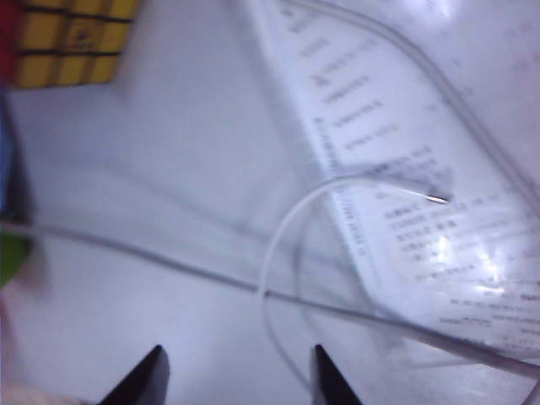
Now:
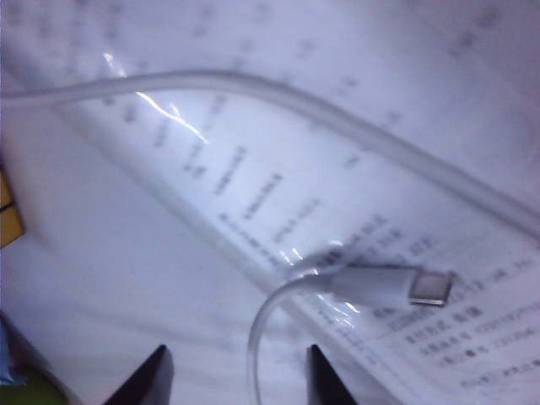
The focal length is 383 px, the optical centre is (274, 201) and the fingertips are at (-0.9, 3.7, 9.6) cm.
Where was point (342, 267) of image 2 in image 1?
[385, 176]
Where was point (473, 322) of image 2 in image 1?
[448, 231]
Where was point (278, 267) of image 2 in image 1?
[335, 168]
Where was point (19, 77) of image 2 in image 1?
out of view
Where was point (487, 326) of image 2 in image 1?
[454, 235]
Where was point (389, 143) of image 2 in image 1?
[461, 105]
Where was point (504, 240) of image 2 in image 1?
[492, 180]
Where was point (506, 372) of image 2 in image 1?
[450, 271]
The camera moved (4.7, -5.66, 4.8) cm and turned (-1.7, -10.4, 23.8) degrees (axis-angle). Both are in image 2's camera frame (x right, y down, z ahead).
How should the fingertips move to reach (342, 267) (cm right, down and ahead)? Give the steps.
Match in image 1: (385, 176)
Lens distortion: small
Without the rotation = (385, 176) rotated by (1.7, 10.4, -23.8) degrees = (440, 102)
Parallax in y = 102 - 267 = -165 px
Pixels from centre = 102 - 201 = -99 px
Depth = (focal length · move down - pixels from centre · move ahead) / parallax = (383 · (-5.66) - (-99) · 4.8) / (-165) = (-2167.78 - (-475.2)) / (-165) = -1692.58 / (-165) = 10.3 cm
Right of the camera = (x - centre x) · depth / focal length = (342 - 274) · 10.3 / 383 = 1.8 cm
Down from the camera = (y - centre y) · depth / focal length = (267 - 201) · 10.3 / 383 = 1.8 cm
From the fingertips = (right, down, depth) - fingertips = (1.8, 1.8, 10.3) - (-0.9, 3.7, 9.6) = (2.7, -1.9, 0.7) cm
Would the fingertips close on that exact spot? no
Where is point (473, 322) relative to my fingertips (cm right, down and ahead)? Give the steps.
Match in image 1: (448, 231)
Lens distortion: small
Without the rotation = (448, 231) rotated by (1.7, 10.4, -23.8) degrees = (533, 126)
Parallax in y = 126 - 322 = -196 px
Pixels from centre = 126 - 201 = -75 px
Depth = (focal length · move down - pixels from centre · move ahead) / parallax = (383 · (-5.66) - (-75) · 4.8) / (-196) = (-2167.78 - (-360)) / (-196) = -1807.78 / (-196) = 9.2 cm
Right of the camera = (x - centre x) · depth / focal length = (473 - 274) · 9.2 / 383 = 4.8 cm
Down from the camera = (y - centre y) · depth / focal length = (322 - 201) · 9.2 / 383 = 2.9 cm
From the fingertips = (right, down, depth) - fingertips = (4.8, 2.9, 9.2) - (-0.9, 3.7, 9.6) = (5.7, -0.8, -0.4) cm
Would the fingertips close on that exact spot? no
